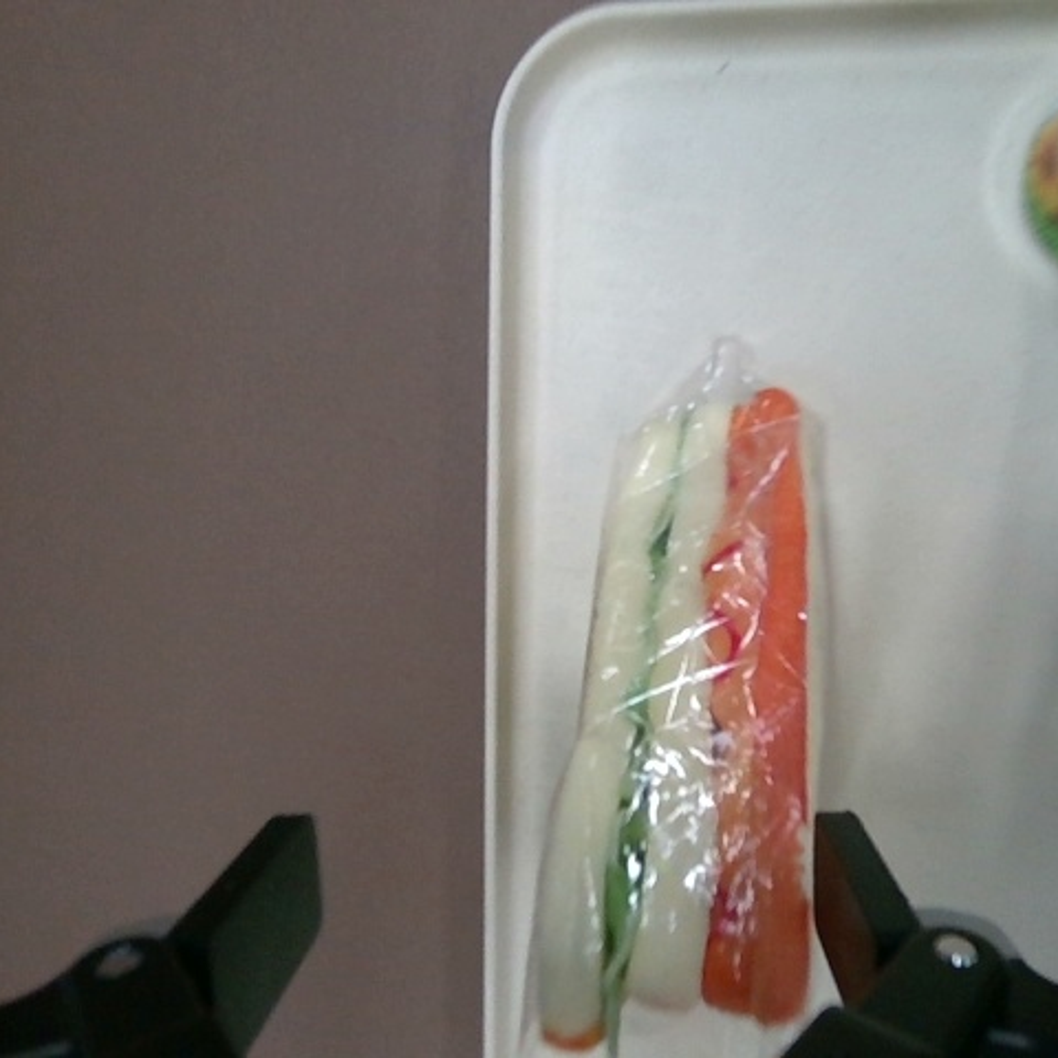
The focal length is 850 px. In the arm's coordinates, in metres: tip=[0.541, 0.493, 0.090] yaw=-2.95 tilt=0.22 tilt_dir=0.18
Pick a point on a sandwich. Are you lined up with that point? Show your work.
Sandwich: at (691, 715)
Where the gripper would land: (581, 808)
Error right in the image ≈ 0.019 m
Error up in the image ≈ 0.014 m
Image right, in the arm's axes = (cos(yaw), sin(yaw)) = (cos(-2.95), sin(-2.95)) = (-0.982, -0.190)
Image up, in the arm's axes = (-sin(yaw), cos(yaw)) = (0.190, -0.982)
Move = error right · image right + error up · image up = 0.019 · (-0.982, -0.190) + 0.014 · (0.190, -0.982) = (-0.016, -0.017) m
Goal = tip + move = (0.541, 0.493) + (-0.016, -0.017) = (0.525, 0.476) m
Length of the move = √((-0.016)² + (-0.017)²) = 0.023 m
Lined up (within 0.02 m)? 0.023 ≥ 0.02, so no
